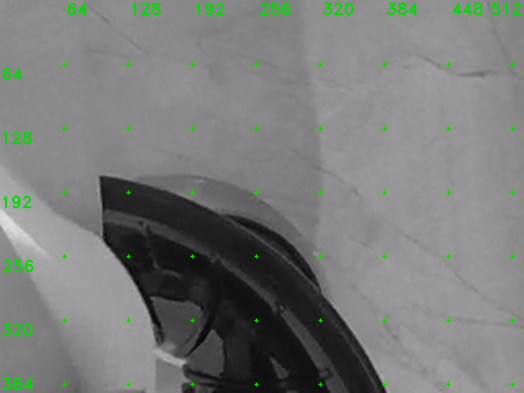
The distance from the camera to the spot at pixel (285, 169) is 28 centimetres.
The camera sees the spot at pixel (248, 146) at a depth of 28 centimetres.
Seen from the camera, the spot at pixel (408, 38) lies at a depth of 28 centimetres.
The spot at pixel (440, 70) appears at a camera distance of 28 centimetres.
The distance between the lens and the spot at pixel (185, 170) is 29 centimetres.
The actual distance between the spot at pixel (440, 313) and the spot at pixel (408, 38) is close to 9 centimetres.
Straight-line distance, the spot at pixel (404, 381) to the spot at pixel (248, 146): 10 centimetres.
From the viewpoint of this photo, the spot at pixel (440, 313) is 29 centimetres away.
